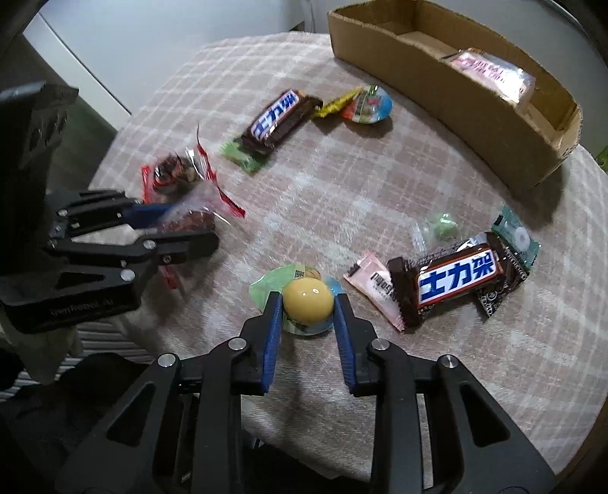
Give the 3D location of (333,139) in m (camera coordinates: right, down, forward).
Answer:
(0.023, -0.081, 0.175)

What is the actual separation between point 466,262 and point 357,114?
0.440ft

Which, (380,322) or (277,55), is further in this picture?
(277,55)

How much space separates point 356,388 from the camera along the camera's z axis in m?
0.065

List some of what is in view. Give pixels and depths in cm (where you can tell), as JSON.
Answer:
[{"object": "pale pink sachet", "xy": [376, 285], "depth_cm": 13.0}, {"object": "small green candy", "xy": [442, 225], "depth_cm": 13.7}, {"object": "box", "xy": [448, 99], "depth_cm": 13.1}, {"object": "teal packet", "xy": [518, 239]}, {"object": "yellow jelly cup", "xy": [307, 300], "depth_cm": 11.3}, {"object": "pink packet", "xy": [490, 72]}]

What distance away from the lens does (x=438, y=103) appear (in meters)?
0.145

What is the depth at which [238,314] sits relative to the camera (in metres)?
0.145

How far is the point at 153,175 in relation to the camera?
6.54 inches

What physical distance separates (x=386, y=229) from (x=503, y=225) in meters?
0.093

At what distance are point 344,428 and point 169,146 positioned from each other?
30.5cm

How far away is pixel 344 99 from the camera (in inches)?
6.55

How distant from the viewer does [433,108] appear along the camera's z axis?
0.156 metres

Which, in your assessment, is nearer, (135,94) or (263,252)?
(263,252)

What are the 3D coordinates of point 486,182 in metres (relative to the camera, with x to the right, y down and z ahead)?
(0.142, -0.045, 0.139)

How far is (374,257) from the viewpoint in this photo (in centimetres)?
13.9

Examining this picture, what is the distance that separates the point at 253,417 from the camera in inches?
4.75

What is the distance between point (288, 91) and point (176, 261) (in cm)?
16.3

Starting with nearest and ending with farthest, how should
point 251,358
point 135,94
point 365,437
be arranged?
point 251,358 < point 365,437 < point 135,94
